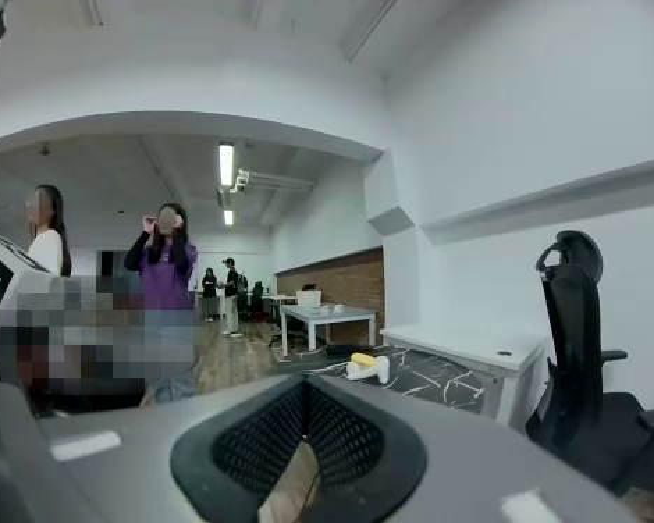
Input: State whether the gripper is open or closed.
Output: It looks closed at the tips.
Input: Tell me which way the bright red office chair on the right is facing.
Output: The office chair on the right is black, not bright red.
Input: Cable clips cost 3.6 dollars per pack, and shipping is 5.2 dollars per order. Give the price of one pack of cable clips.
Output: One pack of cable clips costs 3.6 dollars.
Input: What's the depth to the point at (x=362, y=359)?
Output: 0.72 m
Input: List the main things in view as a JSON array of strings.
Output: ["gripper", "people", "tables", "office chair", "yellow and white object", "ceiling lights", "brick wall section", "wooden floor"]
